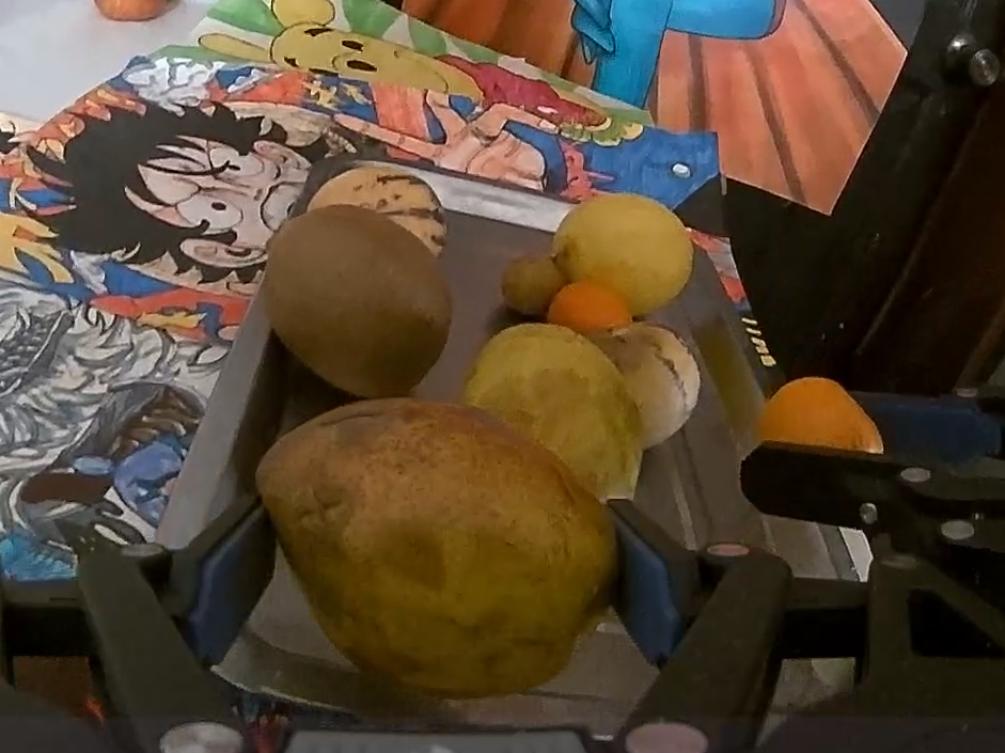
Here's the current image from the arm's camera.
the brown-yellow mango how wide
Answer in centimeters.
4.9 cm

Range to the brown-yellow mango? Answer in centimeters.
11.5 cm

